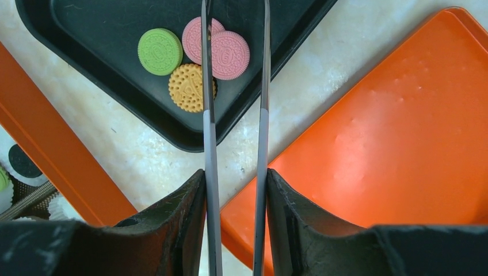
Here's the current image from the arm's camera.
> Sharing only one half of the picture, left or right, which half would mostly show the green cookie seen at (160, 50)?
Left
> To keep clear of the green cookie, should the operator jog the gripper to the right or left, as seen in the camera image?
Right
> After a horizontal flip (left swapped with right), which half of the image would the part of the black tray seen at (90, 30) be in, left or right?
Right
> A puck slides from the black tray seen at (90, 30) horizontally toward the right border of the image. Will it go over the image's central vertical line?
Yes
